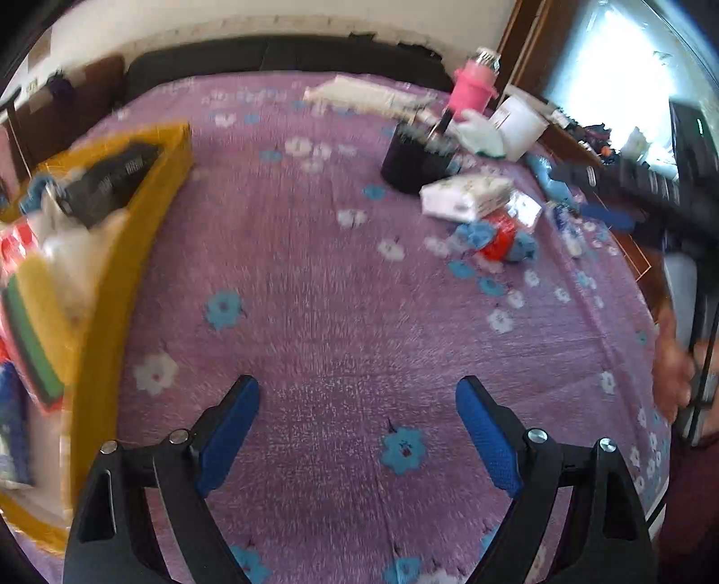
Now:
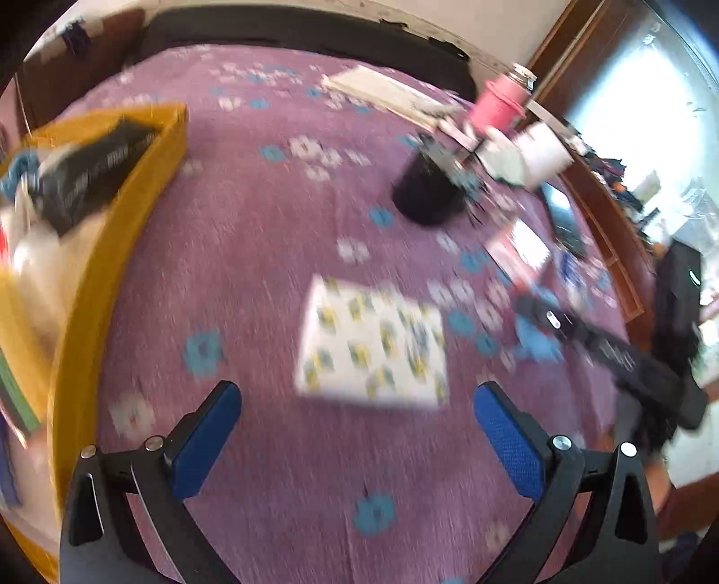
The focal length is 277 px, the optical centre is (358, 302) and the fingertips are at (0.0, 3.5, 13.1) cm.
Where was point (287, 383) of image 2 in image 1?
[303, 328]
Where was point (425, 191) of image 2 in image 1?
[409, 163]
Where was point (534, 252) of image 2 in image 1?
[525, 210]
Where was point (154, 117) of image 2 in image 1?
[161, 134]
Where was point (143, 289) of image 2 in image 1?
[165, 268]
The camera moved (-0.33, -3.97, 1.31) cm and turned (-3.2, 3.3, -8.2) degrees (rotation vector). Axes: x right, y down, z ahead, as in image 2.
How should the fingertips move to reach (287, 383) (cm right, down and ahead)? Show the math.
In image 1: (303, 328)
Lens distortion: small
Corrected for the turn = (303, 328) rotated by (3.2, -3.3, 8.2) degrees = (284, 303)
Shift in y = 303 − 383 = -80 px
Pixels from centre = 303 − 302 = 1 px
Depth = (focal length × move down − pixels from centre × move ahead) ÷ shift = (277 × (-3.97) − 1 × 1.31) ÷ (-80) = (-1099.69 − 1.31) ÷ (-80) = -1101 ÷ (-80) = 13.8 cm
Right of the camera ≈ -3.7 cm
Down from the camera ≈ 4.3 cm
From the fingertips = (right, down, depth) − fingertips = (-3.7, 4.3, 13.8) − (0.0, 3.5, 13.1) = (-3.7, 0.8, 0.7) cm
Would the fingertips close on that exact spot? maybe
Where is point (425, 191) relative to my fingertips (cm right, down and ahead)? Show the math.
In image 1: (409, 163)
Lens distortion: too large to triangulate
Depth by eye ≈ 19.9 cm
Right of the camera ≈ 5.3 cm
Down from the camera ≈ -8.7 cm
From the fingertips = (right, down, depth) − fingertips = (5.3, -8.7, 19.9) − (0.0, 3.5, 13.1) = (5.3, -12.2, 6.8) cm
Would the fingertips close on that exact spot? no
